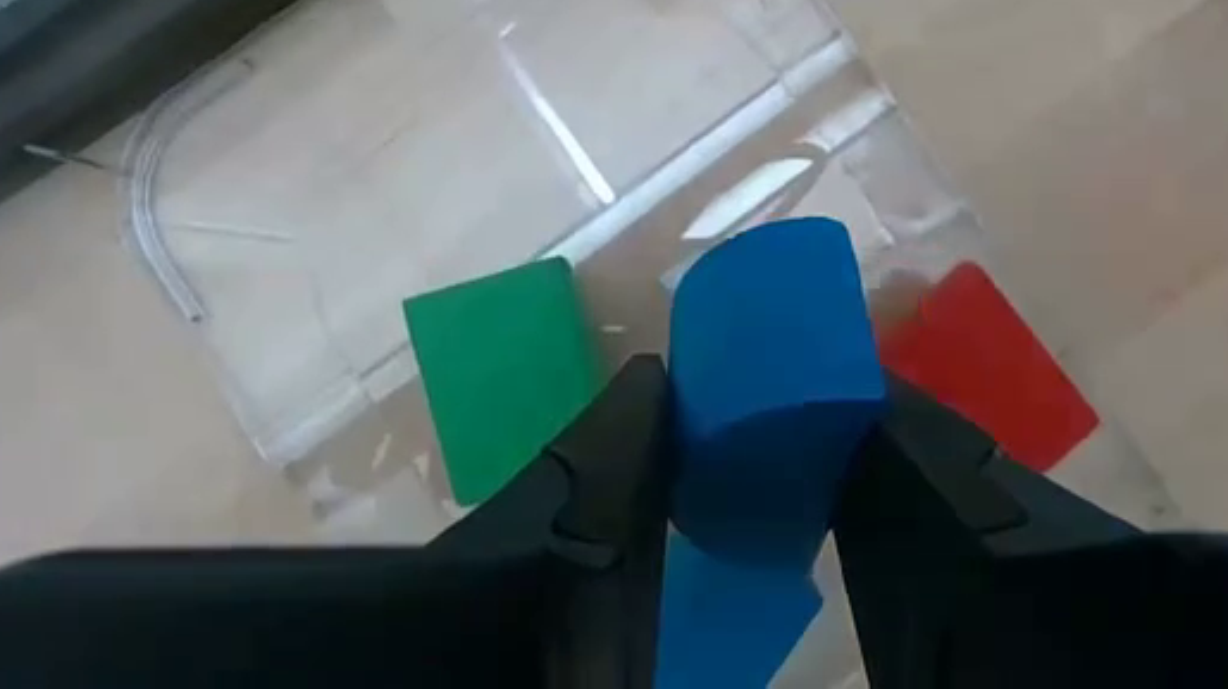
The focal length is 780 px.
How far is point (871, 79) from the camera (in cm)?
16.0
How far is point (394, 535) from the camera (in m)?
0.156
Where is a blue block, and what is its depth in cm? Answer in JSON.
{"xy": [768, 368], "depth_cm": 8.3}
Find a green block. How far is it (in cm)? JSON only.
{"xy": [504, 377], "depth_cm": 13.1}
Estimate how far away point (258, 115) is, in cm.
16.0
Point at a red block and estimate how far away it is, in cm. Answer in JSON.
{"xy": [985, 361], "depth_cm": 13.1}
